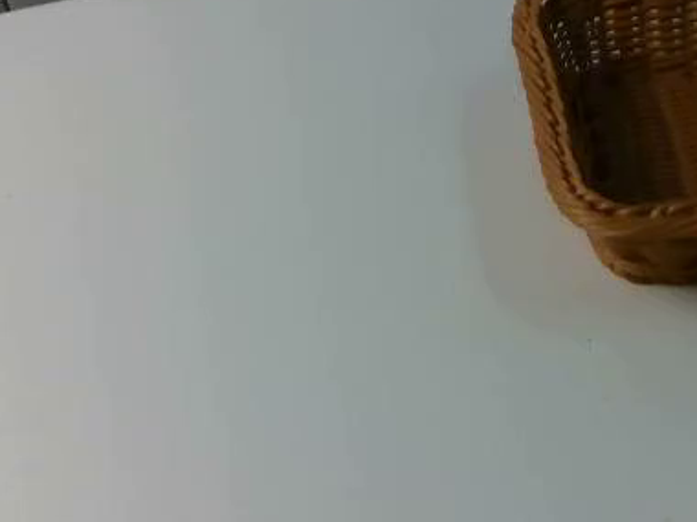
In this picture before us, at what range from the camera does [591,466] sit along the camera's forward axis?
1.475 ft

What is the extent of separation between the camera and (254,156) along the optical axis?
24.09 inches

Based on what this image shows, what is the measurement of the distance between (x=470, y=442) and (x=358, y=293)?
0.333ft

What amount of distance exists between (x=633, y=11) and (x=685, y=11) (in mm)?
26

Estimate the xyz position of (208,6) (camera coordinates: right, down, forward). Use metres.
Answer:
(-0.087, -0.157, 0.717)

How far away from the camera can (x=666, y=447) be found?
45.1 centimetres

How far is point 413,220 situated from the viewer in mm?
564

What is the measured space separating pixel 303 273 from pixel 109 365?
10.1 centimetres

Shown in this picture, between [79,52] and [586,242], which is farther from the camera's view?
[79,52]

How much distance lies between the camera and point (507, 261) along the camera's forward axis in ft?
1.757

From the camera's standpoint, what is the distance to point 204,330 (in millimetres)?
527

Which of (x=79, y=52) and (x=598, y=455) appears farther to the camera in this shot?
(x=79, y=52)

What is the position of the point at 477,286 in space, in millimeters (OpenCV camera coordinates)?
(61, 12, 526)

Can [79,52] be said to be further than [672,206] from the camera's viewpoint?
Yes

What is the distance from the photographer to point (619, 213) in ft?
1.479

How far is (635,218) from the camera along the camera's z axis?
0.450 meters

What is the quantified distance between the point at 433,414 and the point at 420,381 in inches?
0.76

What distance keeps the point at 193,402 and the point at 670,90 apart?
0.976 ft

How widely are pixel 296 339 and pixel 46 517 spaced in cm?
13.4

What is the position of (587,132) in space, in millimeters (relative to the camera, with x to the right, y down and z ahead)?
(122, -65, 576)

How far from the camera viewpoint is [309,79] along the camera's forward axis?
0.654 m
